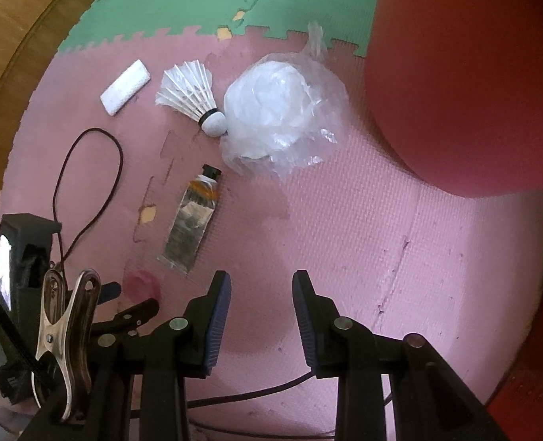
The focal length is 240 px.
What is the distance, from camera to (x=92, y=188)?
26.6cm

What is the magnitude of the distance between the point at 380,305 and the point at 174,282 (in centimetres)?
21.4

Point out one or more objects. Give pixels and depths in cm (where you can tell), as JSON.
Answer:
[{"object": "tube", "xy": [193, 222], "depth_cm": 23.4}, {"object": "ring", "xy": [144, 283]}, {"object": "big red container", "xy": [469, 68]}, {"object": "bag", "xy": [282, 118], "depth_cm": 20.2}, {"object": "white foam strip", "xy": [125, 86], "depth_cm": 24.9}]

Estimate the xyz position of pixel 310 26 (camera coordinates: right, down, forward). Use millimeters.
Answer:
(47, -220, 209)

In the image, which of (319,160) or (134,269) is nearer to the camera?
(319,160)

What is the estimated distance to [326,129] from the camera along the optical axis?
0.576 feet

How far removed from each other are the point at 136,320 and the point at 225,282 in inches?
4.85

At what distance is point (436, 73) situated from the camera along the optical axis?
9.0cm

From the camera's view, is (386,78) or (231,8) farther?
(231,8)

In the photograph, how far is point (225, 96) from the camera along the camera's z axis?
0.789 feet

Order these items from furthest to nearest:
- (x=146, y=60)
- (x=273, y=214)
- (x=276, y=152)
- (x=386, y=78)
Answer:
(x=146, y=60) > (x=273, y=214) > (x=276, y=152) > (x=386, y=78)

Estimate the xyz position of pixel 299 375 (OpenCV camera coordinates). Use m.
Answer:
(0.031, 0.164, 0.220)

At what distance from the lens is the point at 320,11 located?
0.239m

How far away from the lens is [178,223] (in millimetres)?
238

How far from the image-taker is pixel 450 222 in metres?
0.207

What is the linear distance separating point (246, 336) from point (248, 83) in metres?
0.262

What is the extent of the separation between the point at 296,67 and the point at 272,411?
0.374m

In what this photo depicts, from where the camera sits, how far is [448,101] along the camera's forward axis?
0.317ft
